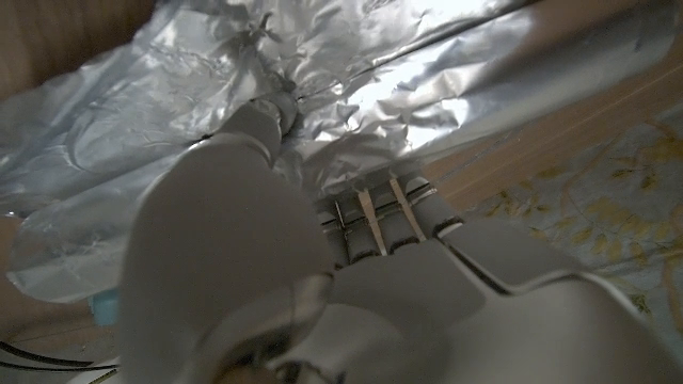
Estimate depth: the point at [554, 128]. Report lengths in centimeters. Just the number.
28.2
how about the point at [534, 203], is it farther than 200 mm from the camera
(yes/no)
yes
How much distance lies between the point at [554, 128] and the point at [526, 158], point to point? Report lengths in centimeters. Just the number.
7.0
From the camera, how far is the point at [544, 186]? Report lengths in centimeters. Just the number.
42.6
